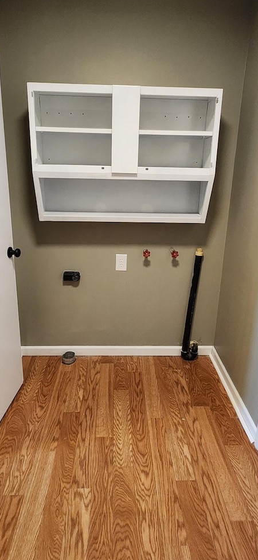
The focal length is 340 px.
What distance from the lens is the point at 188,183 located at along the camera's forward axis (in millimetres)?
2177

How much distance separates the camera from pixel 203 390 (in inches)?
91.0

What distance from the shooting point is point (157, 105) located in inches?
78.0

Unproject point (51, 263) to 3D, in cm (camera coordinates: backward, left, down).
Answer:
(-237, 55, -12)

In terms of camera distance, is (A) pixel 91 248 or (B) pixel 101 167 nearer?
(B) pixel 101 167

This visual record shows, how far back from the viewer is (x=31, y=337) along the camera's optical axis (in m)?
2.60

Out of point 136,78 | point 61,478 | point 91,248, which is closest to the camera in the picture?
point 61,478

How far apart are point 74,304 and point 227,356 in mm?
1147

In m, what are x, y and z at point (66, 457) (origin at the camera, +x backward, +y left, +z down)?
(-1.78, 0.32, 0.90)

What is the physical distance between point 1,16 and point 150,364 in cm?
243

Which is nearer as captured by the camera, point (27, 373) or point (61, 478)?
point (61, 478)

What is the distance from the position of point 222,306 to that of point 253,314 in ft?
1.79

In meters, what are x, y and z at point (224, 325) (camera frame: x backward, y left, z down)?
(-2.41, -0.68, 0.32)

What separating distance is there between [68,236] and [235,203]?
1.14 meters

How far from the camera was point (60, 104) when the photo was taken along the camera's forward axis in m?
1.96

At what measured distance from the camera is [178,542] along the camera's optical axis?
55.6 inches

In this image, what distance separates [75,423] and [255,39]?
2.42 metres

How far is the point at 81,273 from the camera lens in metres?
2.41

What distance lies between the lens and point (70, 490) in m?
1.61

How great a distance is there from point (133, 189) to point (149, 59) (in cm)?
76

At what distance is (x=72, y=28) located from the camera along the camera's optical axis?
187 centimetres

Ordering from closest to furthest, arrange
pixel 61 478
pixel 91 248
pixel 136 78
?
pixel 61 478
pixel 136 78
pixel 91 248
